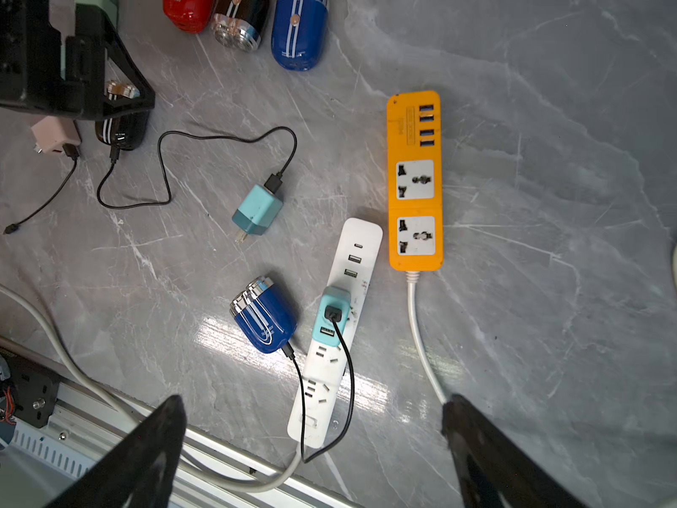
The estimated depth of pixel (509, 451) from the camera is 3.0 in.
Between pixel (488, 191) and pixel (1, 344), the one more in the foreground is pixel (488, 191).
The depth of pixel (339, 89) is 12.3 in.
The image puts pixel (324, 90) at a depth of 12.4 in.
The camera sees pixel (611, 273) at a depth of 11.4 in.
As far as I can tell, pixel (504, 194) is 11.7 in from the camera.
